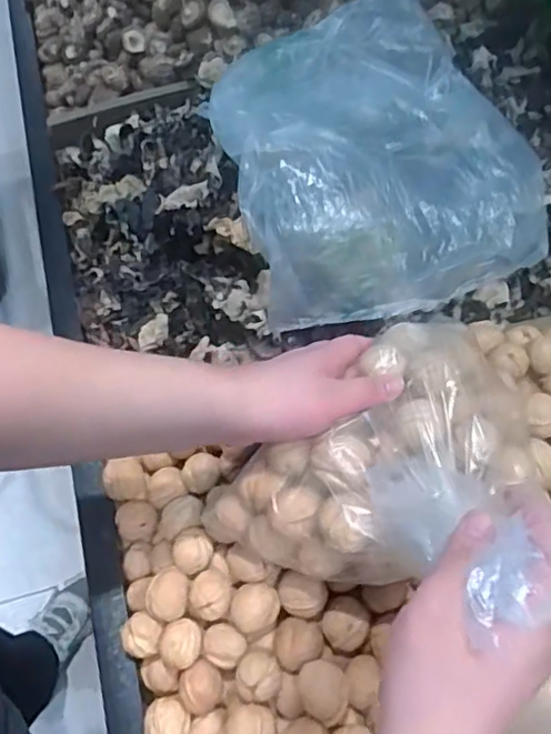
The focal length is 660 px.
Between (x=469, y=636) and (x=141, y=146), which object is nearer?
(x=469, y=636)

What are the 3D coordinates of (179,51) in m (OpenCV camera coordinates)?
(-0.120, -0.395, 0.797)

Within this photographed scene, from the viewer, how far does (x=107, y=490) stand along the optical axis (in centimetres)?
58.4

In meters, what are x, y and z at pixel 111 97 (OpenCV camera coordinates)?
(-0.204, -0.336, 0.795)

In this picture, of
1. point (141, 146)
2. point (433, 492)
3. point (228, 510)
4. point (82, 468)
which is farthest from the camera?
point (141, 146)

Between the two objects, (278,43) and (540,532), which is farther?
(278,43)

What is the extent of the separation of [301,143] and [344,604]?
1.205ft

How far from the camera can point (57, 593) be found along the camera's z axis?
1.358 m

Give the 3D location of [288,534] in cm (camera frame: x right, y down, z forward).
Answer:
(0.9, 11.6, 46.8)

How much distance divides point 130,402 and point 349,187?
25.3 centimetres

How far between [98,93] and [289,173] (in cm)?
40.6

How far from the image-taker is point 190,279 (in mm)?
639

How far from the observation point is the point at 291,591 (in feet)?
1.682

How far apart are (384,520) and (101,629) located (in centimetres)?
27.3

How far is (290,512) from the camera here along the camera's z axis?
46.0 cm

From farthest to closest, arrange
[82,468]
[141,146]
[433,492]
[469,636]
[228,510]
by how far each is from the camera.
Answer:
1. [141,146]
2. [82,468]
3. [228,510]
4. [433,492]
5. [469,636]

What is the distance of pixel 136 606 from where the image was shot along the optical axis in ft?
1.808

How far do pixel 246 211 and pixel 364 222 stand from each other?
0.098 m

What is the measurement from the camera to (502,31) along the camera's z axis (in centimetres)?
83.2

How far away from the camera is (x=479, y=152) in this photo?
1.915 feet

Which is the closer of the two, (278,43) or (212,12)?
(278,43)

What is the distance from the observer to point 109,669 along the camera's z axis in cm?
53.7

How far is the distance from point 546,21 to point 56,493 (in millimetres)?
1307
